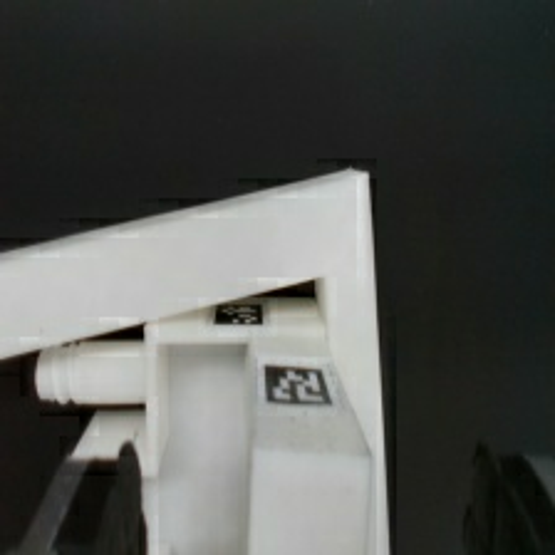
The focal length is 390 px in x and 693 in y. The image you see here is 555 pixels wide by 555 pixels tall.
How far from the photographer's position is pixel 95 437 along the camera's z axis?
164mm

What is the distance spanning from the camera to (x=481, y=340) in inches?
7.50

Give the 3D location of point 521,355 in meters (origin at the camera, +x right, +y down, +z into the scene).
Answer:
(0.118, 0.023, 0.193)

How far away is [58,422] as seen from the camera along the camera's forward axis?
17.9 cm

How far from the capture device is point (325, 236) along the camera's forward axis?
0.497 feet

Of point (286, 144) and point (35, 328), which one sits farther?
point (286, 144)

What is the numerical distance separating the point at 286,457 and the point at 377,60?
0.390ft

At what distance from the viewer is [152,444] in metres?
0.155

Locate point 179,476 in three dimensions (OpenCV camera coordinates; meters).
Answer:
(-0.048, 0.054, 0.184)

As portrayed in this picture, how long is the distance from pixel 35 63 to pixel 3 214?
39 millimetres

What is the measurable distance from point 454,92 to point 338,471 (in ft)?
0.419

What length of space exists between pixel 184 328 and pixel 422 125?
0.381ft

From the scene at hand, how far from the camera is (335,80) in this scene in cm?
17.3

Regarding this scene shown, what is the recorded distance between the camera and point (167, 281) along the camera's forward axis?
5.86 inches

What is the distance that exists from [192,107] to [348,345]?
0.288ft

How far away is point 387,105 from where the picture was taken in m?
0.176

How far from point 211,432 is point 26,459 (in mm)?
85

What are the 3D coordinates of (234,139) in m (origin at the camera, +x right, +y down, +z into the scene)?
(-0.021, -0.033, 0.173)

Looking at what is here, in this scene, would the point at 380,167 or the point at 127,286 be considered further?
the point at 380,167

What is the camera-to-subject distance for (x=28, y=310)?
0.147 meters
